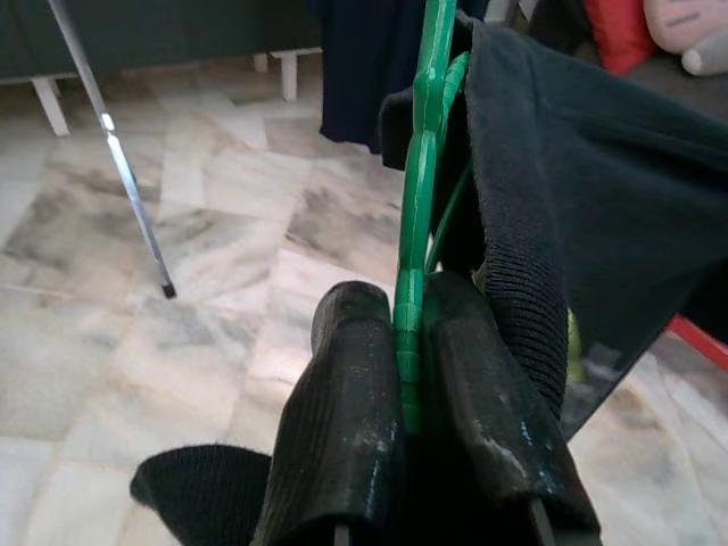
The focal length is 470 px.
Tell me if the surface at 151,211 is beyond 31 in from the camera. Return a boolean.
True
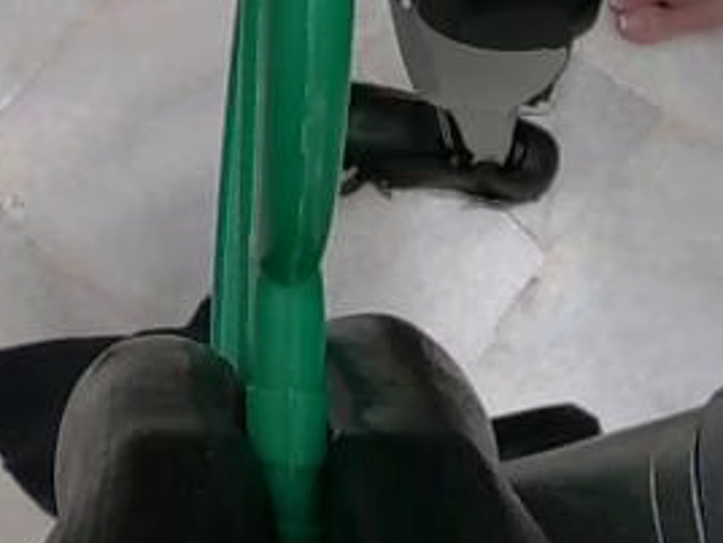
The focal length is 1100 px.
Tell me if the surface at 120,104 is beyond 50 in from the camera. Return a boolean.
False
